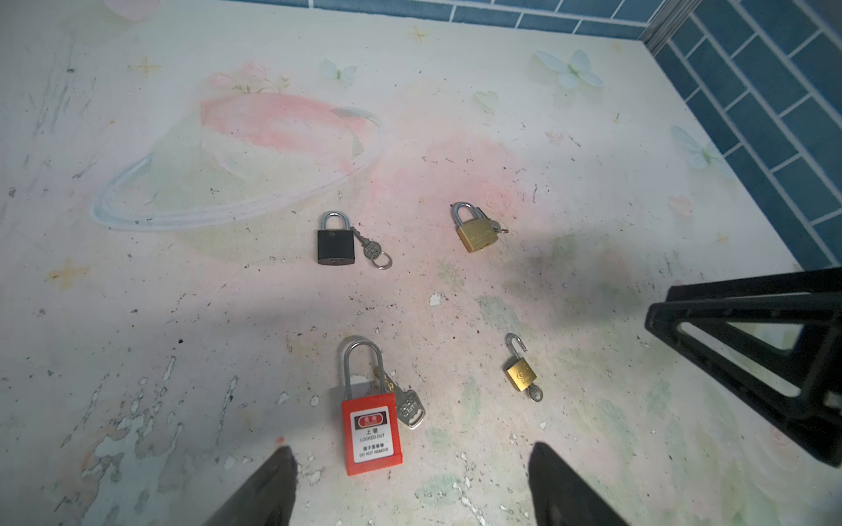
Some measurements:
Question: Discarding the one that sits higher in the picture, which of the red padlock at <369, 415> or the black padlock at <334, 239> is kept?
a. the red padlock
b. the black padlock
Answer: a

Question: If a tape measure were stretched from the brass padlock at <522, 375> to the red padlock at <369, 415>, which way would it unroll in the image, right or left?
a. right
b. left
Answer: b

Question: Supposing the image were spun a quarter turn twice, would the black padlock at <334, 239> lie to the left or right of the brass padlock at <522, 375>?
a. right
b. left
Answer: a

